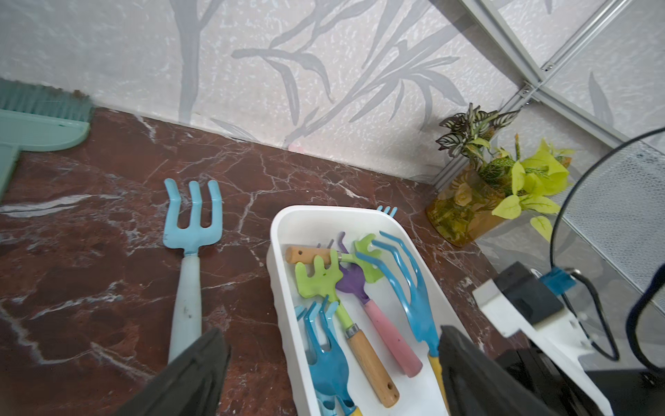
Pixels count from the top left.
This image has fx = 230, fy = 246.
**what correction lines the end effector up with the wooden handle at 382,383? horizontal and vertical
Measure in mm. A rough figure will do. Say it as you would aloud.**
Sixty millimetres right, then two hundred eight millimetres down.

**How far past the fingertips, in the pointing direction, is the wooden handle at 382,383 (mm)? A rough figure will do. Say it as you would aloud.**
Ninety-three millimetres.

